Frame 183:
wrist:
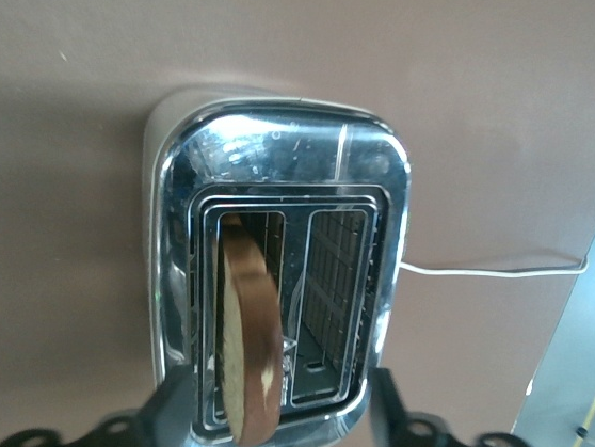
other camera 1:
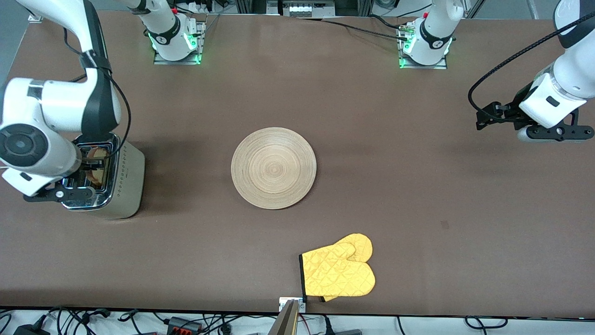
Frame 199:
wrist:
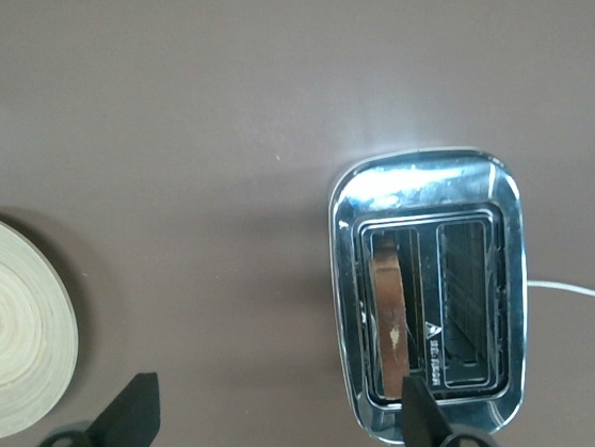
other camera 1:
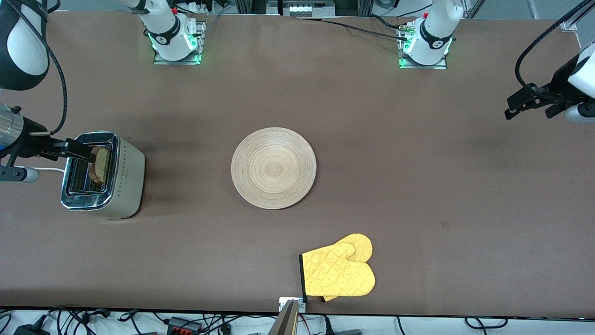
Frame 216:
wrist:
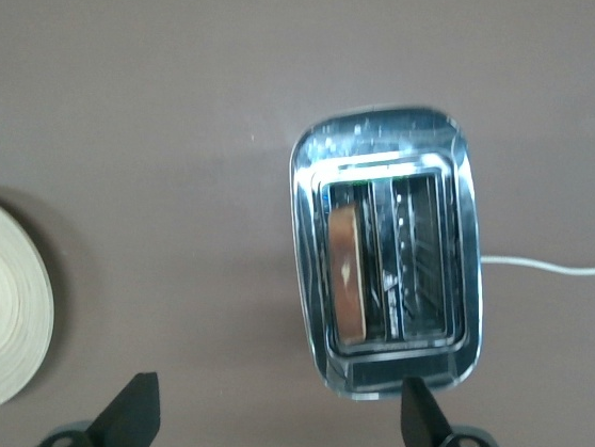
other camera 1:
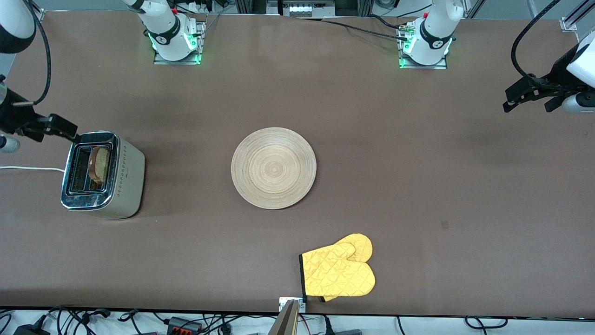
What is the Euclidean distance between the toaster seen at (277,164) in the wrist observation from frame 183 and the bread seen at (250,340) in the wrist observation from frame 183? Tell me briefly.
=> 9.3 centimetres or so.
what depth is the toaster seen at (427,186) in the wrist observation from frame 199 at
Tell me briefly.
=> 31.7 centimetres from the camera.
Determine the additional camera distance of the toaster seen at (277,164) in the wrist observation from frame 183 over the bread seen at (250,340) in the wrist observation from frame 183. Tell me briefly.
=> It's 4.6 centimetres farther away.
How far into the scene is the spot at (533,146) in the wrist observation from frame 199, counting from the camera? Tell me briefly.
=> Roughly 48.2 centimetres from the viewpoint.
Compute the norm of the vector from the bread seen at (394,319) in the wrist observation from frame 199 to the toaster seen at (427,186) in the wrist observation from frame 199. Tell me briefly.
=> My estimate is 10.6 centimetres.
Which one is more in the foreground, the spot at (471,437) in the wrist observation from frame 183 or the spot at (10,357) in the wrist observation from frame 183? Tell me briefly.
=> That's the spot at (10,357) in the wrist observation from frame 183.
